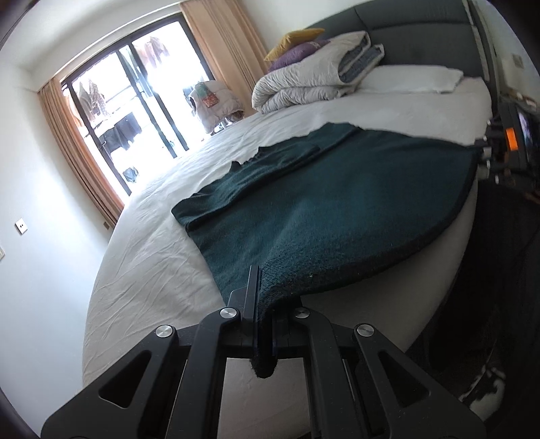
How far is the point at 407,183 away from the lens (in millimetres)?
291

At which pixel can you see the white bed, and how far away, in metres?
(148, 256), 0.466 metres

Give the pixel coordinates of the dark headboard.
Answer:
(419, 30)

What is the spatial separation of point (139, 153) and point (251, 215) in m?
2.577

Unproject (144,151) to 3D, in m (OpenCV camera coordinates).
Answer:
(-1.552, -0.881, 2.279)

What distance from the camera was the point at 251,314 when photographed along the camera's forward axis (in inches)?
3.21

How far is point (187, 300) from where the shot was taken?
0.298 meters

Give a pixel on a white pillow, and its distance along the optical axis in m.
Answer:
(411, 78), 0.741 m

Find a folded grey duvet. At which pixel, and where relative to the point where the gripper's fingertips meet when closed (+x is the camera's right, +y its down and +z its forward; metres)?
(313, 70), offset (0.298, -0.926, 0.857)

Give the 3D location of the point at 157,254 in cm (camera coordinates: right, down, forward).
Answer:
(-25.8, 8.4, 45.3)

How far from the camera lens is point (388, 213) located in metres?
0.259

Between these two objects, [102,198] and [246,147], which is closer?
[246,147]

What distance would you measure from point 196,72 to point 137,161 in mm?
1401

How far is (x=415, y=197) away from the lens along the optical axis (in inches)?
10.18

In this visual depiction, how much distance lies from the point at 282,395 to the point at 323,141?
1.905ft

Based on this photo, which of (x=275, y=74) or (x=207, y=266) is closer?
(x=207, y=266)

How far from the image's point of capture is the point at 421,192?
0.262m

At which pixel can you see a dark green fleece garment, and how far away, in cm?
(323, 209), 33.0 cm

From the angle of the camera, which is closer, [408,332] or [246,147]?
[408,332]

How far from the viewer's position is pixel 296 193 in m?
0.406

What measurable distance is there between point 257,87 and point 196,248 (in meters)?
1.504

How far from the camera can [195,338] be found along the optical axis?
0.207 ft
